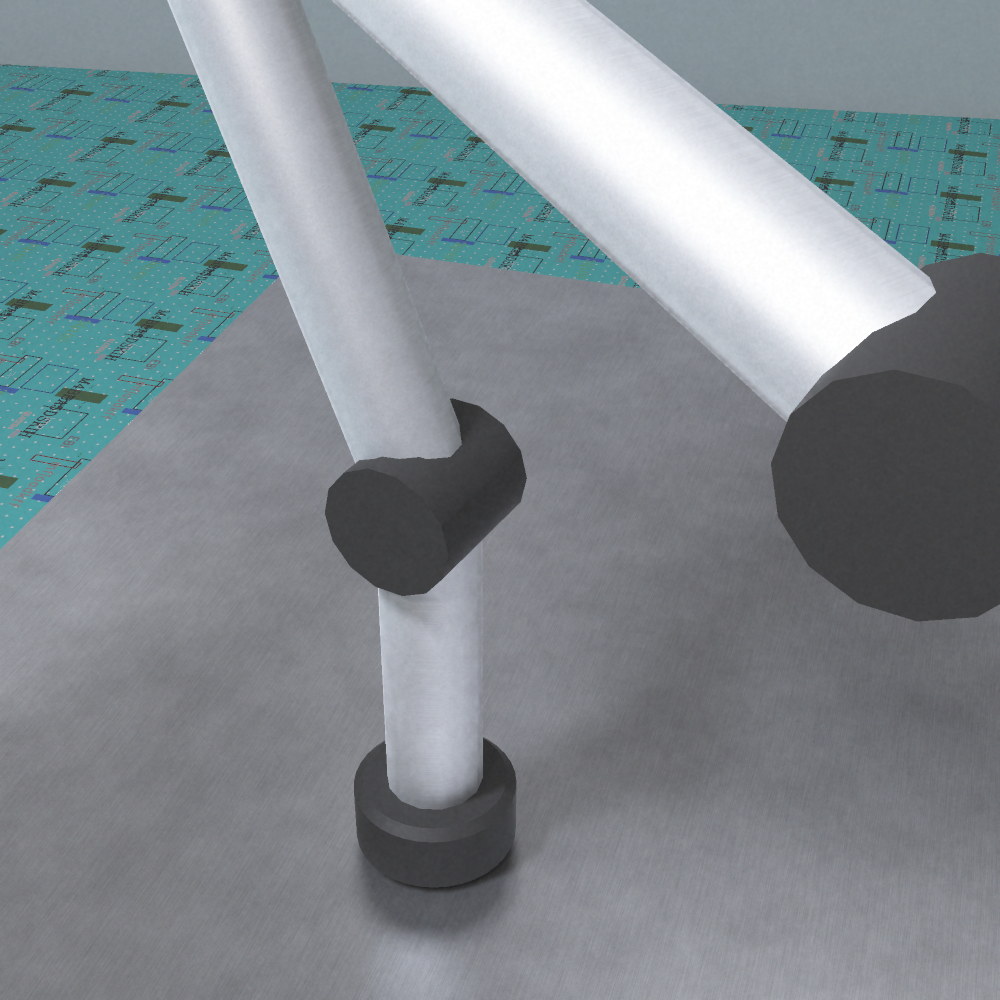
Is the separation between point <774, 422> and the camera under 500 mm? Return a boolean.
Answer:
False
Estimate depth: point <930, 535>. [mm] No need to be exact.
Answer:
About 284 mm
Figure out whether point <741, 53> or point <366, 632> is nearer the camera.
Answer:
Point <366, 632>
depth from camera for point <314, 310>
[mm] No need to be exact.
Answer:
About 526 mm
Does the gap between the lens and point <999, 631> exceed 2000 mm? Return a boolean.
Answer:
False
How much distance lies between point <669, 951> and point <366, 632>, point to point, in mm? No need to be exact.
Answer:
About 249 mm
